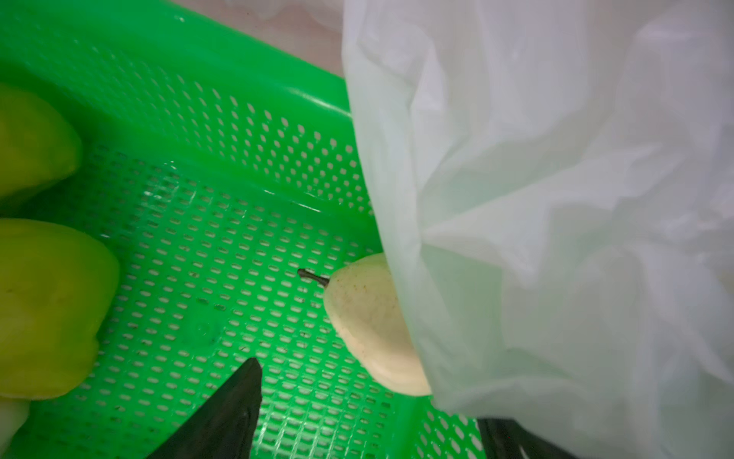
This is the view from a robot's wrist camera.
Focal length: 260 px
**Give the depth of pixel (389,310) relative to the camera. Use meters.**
0.129 meters

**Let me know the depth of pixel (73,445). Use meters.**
0.155 meters

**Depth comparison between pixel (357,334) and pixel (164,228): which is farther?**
pixel (164,228)

